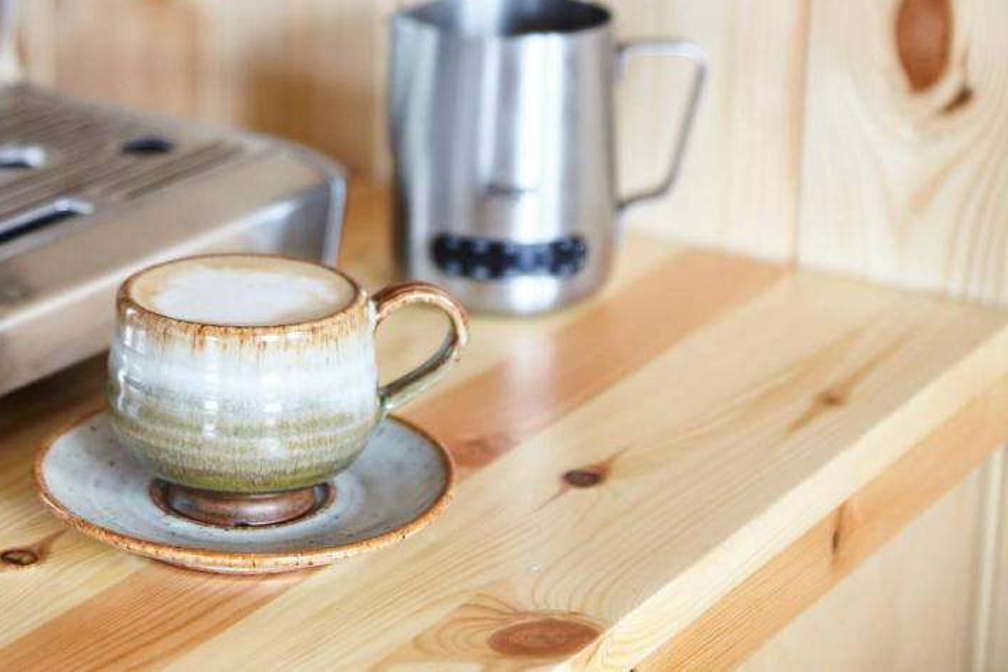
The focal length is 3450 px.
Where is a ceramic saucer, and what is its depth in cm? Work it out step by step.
Pixel: (274, 548)
Edge pixels: (40, 497), (449, 501)
Size in the image = √((449 − 40)² + (501 − 497)²) = 409 px
True size ≈ 12.5 cm
Distance = focal length × true size ÷ size in the image = 3450 × 12.5 ÷ 409 = 105.4 cm
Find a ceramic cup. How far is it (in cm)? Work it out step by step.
Pixel: (256, 379)
Edge pixels: (110, 412), (467, 332)
Size in the image = √((467 − 110)² + (412 − 332)²) = 366 px
True size ≈ 11.0 cm
Distance = focal length × true size ÷ size in the image = 3450 × 11.0 ÷ 366 = 103.7 cm
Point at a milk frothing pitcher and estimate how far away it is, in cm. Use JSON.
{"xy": [513, 144], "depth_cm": 121.1}
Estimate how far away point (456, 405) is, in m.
1.152
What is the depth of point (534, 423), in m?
1.137
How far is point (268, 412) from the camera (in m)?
1.022
